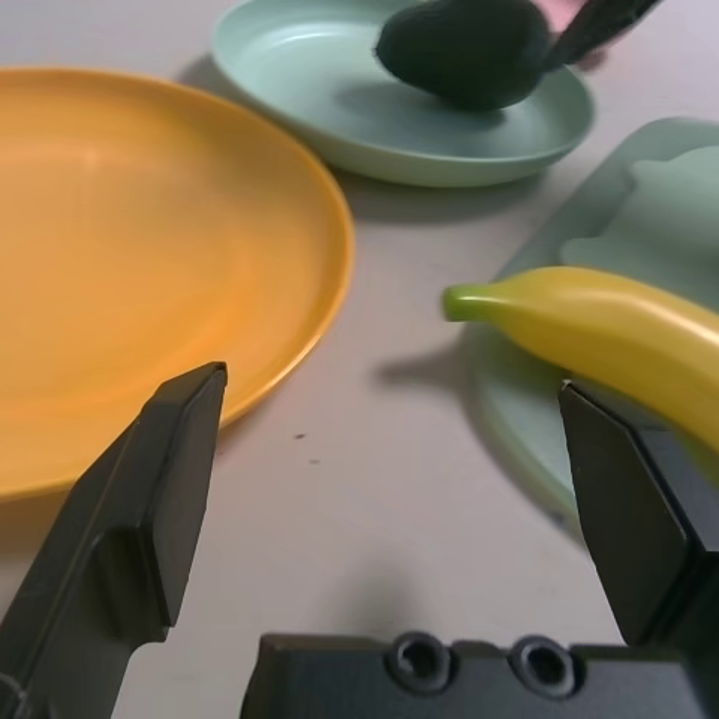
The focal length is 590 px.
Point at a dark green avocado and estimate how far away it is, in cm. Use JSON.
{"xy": [472, 53], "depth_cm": 27.3}
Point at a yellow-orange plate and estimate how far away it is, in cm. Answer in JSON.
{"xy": [86, 235], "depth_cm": 21.0}
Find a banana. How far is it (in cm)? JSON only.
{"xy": [692, 366], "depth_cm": 16.2}
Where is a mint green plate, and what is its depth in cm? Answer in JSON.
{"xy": [300, 56], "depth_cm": 32.1}
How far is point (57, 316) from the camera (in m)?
0.18
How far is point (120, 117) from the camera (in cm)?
25.0
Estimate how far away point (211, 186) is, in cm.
23.3
